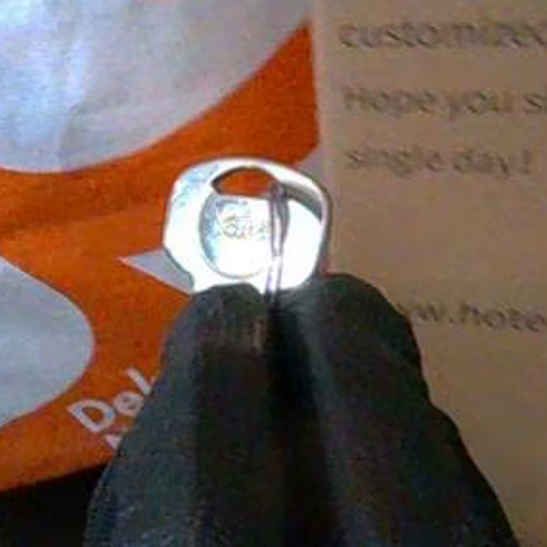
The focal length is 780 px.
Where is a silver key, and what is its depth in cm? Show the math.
Pixel: (228, 240)
Edges: (166, 221), (328, 230)
Span in the image = √((328 - 166)² + (230 - 221)²) = 162 px
Actual span ≈ 2.1 cm
Depth = focal length × actual span / span in the image = 780 × 2.1 / 162 = 10.1 cm
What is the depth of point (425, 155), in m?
0.155
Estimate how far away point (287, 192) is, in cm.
10.3
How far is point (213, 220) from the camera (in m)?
0.102
